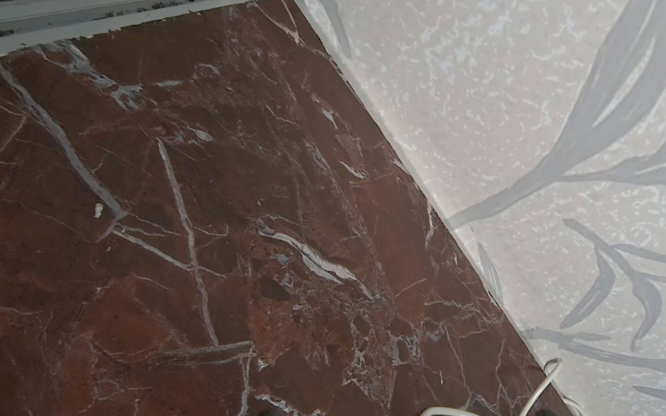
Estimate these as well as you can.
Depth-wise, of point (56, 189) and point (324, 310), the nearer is point (56, 189).
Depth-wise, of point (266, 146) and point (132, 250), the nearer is point (132, 250).
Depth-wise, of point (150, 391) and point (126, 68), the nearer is point (150, 391).
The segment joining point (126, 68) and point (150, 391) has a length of two hundred six millimetres.
